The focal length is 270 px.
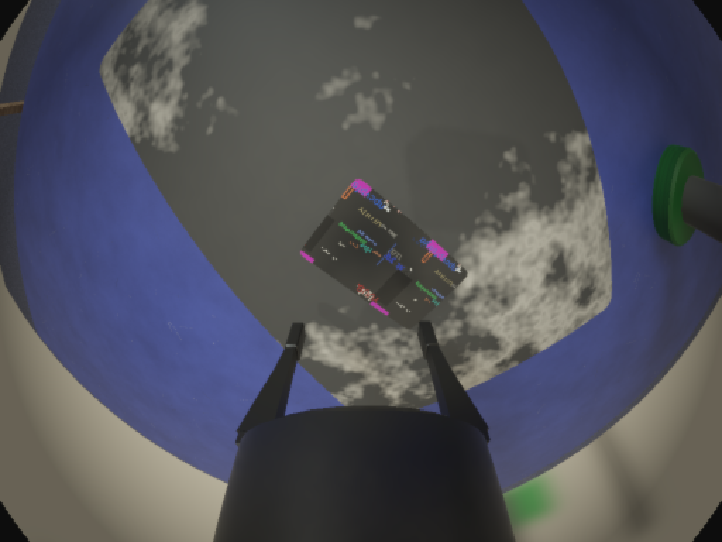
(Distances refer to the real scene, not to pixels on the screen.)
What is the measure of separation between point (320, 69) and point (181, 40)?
97 mm

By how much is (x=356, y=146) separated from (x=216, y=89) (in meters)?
0.087

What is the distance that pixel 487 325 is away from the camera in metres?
0.168

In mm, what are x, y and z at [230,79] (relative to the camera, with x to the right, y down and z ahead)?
(-70, -103, 106)

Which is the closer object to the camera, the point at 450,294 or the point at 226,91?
the point at 226,91

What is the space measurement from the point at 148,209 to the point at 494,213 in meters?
0.222

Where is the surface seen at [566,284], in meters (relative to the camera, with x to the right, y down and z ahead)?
(0.148, 0.010, 0.152)

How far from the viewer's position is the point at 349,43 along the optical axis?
98mm

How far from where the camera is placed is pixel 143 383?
23.3 centimetres

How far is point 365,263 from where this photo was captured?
5.90 inches

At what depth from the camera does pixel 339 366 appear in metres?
0.188

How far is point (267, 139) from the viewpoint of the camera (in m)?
0.121

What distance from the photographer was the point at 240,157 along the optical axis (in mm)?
125

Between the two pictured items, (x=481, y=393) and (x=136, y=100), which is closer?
(x=136, y=100)

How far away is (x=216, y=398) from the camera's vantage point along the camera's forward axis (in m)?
0.224

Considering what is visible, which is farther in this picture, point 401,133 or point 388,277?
point 388,277

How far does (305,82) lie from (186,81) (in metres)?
0.075

